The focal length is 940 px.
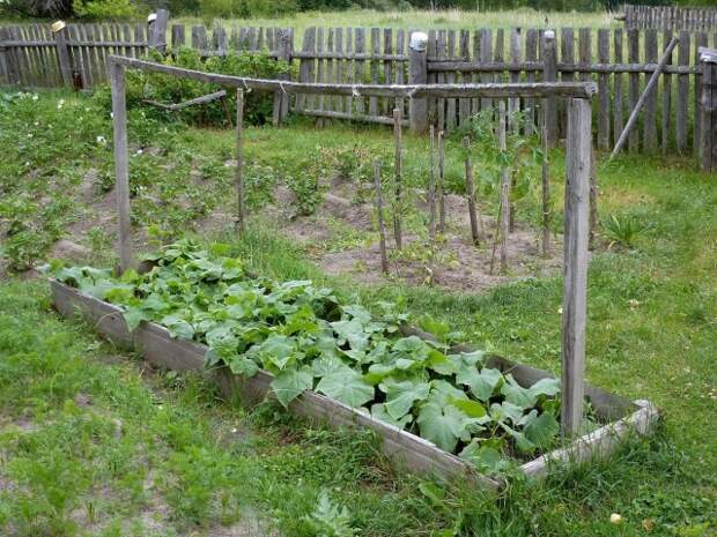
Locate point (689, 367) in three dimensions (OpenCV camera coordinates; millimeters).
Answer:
(2047, 615, 5816)

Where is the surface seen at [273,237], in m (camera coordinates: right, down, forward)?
(-0.77, -0.28, 8.52)

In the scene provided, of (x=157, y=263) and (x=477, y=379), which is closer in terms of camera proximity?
(x=477, y=379)

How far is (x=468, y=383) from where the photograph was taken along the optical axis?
16.3 ft

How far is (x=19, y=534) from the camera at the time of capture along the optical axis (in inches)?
154

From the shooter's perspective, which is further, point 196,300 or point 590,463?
point 196,300

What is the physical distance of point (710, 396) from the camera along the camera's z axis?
5.39 m

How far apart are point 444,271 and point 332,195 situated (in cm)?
274

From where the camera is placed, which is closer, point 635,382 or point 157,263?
point 635,382

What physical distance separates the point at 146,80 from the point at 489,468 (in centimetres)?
1172

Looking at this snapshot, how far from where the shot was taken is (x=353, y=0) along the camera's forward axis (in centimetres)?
4781

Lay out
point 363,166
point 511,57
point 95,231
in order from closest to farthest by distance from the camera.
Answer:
point 95,231, point 363,166, point 511,57

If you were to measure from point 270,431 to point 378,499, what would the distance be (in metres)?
0.92

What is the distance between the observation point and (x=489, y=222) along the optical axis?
9234mm

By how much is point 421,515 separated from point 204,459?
104 centimetres

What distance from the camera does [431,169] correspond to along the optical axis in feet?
25.1

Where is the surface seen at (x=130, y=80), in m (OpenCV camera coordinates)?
(-3.54, -2.92, 14.57)

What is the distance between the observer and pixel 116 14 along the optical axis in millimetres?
23281

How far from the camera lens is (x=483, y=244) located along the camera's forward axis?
854 centimetres

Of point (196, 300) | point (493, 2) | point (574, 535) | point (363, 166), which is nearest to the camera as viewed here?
point (574, 535)

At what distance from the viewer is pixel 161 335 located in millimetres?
5980

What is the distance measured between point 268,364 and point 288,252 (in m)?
3.14

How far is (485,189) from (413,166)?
323cm
